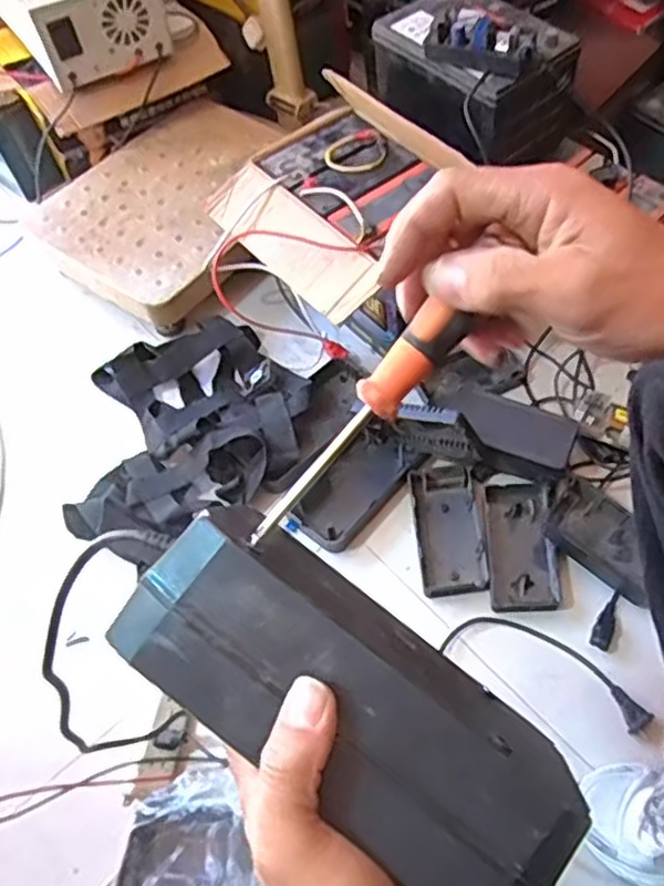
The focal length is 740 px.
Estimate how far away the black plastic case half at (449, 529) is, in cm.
95.1
